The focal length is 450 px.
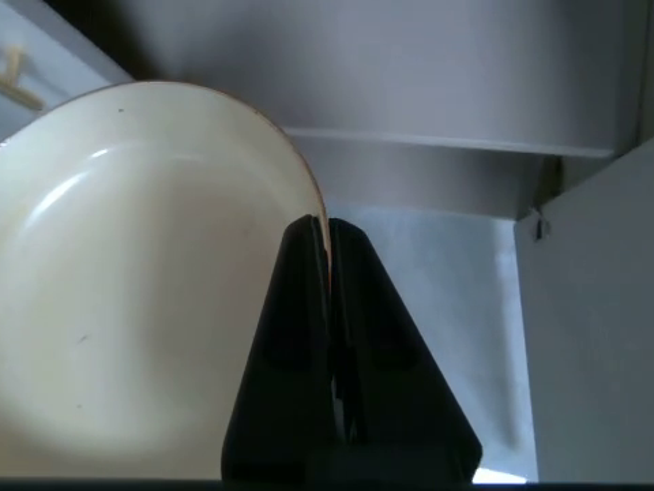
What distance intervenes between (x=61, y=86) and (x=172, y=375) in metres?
0.25

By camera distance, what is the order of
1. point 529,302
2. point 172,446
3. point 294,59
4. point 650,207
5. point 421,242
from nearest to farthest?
point 172,446 → point 650,207 → point 294,59 → point 529,302 → point 421,242

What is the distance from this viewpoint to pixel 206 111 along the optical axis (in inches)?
5.78

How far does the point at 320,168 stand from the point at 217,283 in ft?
1.82

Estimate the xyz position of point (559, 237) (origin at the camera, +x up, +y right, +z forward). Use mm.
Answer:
(8, 232, 469)

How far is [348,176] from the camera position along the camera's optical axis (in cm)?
68.1

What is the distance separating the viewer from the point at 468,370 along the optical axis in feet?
2.44

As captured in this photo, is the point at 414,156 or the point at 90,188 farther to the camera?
the point at 414,156

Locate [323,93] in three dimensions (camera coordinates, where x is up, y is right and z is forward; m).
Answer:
(0.140, -0.004, 0.413)

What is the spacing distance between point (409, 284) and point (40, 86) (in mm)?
613

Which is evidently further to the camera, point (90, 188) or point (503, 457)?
point (503, 457)

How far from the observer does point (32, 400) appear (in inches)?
5.58

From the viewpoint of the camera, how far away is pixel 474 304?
0.75 meters

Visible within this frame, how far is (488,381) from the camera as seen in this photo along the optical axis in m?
0.74

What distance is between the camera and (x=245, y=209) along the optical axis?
152mm

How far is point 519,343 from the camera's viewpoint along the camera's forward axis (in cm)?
73.3

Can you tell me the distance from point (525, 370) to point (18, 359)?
732 mm

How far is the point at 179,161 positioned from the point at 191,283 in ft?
0.15

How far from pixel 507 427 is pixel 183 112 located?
747 mm

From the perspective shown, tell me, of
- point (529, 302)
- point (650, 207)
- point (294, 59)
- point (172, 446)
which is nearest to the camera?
point (172, 446)

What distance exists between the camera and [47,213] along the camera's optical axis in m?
0.16

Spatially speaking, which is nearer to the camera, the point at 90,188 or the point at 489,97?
the point at 90,188

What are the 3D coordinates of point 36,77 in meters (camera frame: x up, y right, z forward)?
(0.111, -0.192, 0.278)
